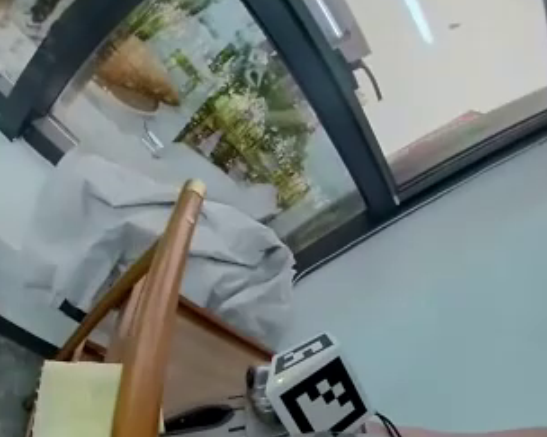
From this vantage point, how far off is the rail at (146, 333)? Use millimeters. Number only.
167

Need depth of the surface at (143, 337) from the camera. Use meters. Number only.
0.165

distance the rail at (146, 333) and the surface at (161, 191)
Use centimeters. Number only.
61.6

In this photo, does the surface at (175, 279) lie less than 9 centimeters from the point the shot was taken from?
Nope.

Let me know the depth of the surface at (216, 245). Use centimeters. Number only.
70.4

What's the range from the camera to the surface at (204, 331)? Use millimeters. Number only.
391

